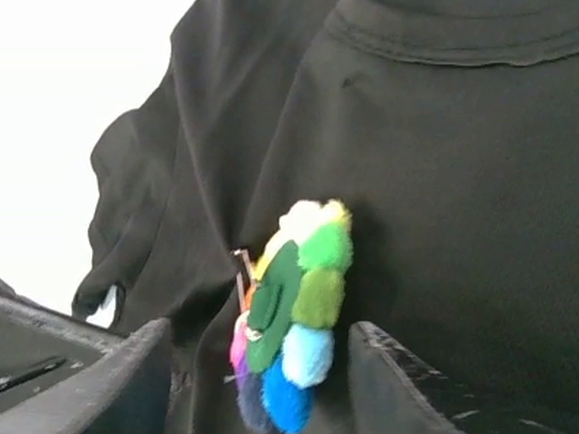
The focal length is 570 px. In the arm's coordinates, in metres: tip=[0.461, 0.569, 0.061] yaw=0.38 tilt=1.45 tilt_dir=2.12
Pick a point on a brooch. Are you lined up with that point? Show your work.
Brooch: at (293, 298)
Spot straight below the gripper: (290, 338)
Gap right in the picture ≈ 0.002 m
Gap up in the picture ≈ 0.011 m
Picture right, in the arm's axes = (cos(yaw), sin(yaw)) = (cos(0.38), sin(0.38)) = (0.929, 0.371)
Picture up, in the arm's axes = (-sin(yaw), cos(yaw)) = (-0.371, 0.929)
Move = gap right × picture right + gap up × picture up = 0.002 × (0.929, 0.371) + 0.011 × (-0.371, 0.929) = (-0.002, 0.011) m
Target = tip + move = (0.461, 0.569) + (-0.002, 0.011) = (0.459, 0.580) m
Length of the move = √((-0.002)² + 0.011²) = 0.011 m
Lined up (within 0.02 m)? 0.011 < 0.02, so yes
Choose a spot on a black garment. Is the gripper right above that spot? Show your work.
Black garment: at (500, 84)
Spot straight below the gripper: (290, 338)
Gap right in the picture ≈ 0.063 m
Gap up in the picture ≈ 0.052 m
Picture right, in the arm's axes = (cos(yaw), sin(yaw)) = (cos(0.38), sin(0.38)) = (0.929, 0.371)
Picture up, in the arm's axes = (-sin(yaw), cos(yaw)) = (-0.371, 0.929)
Move = gap right × picture right + gap up × picture up = 0.063 × (0.929, 0.371) + 0.052 × (-0.371, 0.929) = (0.039, 0.072) m
Target = tip + move = (0.461, 0.569) + (0.039, 0.072) = (0.500, 0.641) m
Length of the move = √(0.039² + 0.072²) = 0.082 m
Lined up (within 0.02 m)? 0.082 ≥ 0.02, so no
